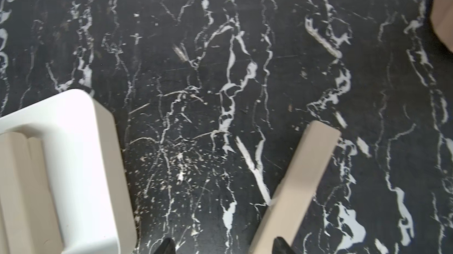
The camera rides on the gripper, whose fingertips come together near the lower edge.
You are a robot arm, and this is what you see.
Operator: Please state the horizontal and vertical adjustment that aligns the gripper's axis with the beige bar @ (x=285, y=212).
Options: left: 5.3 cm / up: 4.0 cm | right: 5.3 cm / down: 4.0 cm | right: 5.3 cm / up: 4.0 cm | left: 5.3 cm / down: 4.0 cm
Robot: right: 5.3 cm / down: 4.0 cm
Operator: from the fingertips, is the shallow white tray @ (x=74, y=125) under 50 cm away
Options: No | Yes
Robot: Yes
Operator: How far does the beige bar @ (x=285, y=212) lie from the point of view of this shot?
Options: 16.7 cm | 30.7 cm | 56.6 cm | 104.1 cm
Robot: 16.7 cm
